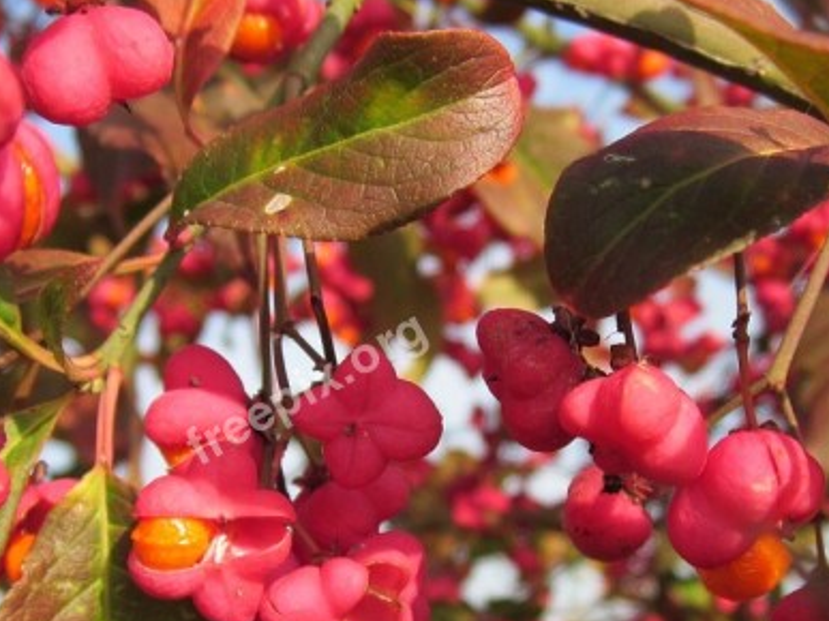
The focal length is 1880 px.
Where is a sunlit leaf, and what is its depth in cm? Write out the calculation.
Position in the image: (363, 142)
Edge pixels: (178, 219), (517, 78)
Size in the image = √((517 - 178)² + (219 - 78)²) = 367 px
Actual size ≈ 3.1 cm
Depth = focal length · actual size / size in the image = 1880 · 3.1 / 367 = 15.9 cm
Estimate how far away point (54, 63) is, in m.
0.16
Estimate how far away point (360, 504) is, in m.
0.17
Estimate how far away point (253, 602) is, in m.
0.17
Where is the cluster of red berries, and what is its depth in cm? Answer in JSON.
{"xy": [262, 523], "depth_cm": 16.9}
